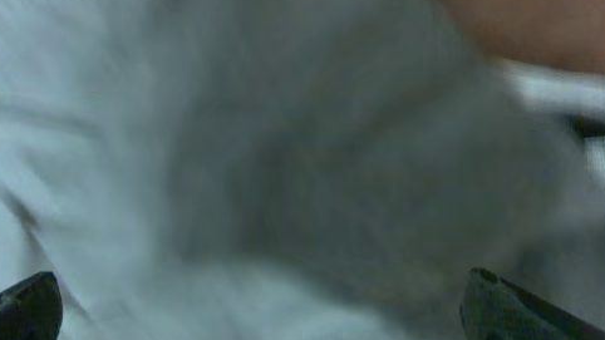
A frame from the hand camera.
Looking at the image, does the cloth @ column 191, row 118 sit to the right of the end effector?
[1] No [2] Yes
1
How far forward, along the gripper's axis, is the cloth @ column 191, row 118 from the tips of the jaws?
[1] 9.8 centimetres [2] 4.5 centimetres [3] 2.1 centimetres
1
